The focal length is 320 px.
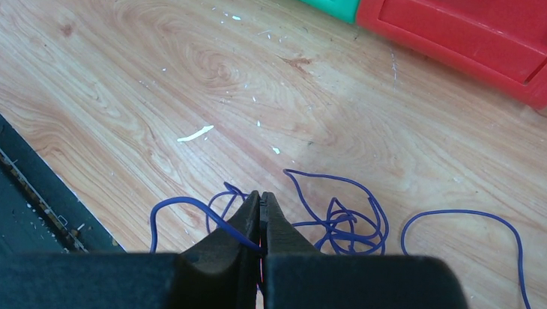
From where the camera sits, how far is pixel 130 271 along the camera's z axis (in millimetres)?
32

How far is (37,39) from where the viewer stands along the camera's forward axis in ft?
1.163

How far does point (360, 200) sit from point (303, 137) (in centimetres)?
6.0

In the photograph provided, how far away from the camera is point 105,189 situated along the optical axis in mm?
280

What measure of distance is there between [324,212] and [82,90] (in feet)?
0.865

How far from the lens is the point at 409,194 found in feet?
0.673

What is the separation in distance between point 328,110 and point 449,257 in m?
0.123

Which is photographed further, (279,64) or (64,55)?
(64,55)

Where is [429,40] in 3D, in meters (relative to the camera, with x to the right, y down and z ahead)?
(0.092, -0.067, 0.188)

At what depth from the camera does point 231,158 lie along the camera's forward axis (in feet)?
0.819

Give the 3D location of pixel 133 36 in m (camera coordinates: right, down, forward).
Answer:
(-0.134, -0.114, 0.310)

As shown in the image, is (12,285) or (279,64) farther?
(279,64)

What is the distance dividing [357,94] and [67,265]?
0.220 meters

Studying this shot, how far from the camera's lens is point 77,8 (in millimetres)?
345

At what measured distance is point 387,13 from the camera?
195 millimetres

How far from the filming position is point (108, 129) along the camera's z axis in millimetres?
294

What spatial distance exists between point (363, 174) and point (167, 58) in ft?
0.656

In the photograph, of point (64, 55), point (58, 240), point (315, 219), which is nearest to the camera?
point (315, 219)

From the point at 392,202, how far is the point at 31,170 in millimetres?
340

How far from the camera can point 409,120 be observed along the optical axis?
8.47 inches

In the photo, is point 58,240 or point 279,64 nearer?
point 279,64

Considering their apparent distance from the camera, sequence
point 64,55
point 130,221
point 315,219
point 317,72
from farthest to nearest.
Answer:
point 64,55 → point 130,221 → point 317,72 → point 315,219

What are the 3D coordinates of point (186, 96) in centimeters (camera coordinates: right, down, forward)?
(-7.4, -5.0, 27.6)
